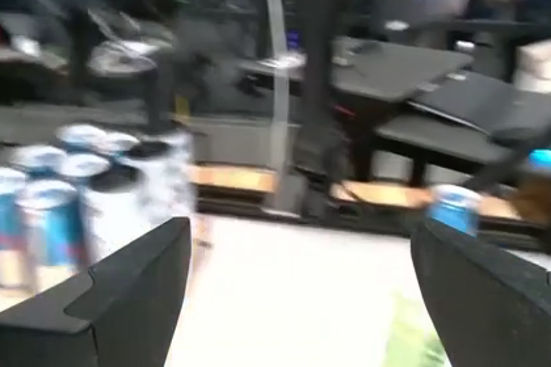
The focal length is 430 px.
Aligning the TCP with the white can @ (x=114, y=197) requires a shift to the left.
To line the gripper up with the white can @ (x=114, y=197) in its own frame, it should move 15 cm left and 12 cm down.
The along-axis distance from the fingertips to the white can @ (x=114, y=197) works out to 28 cm.
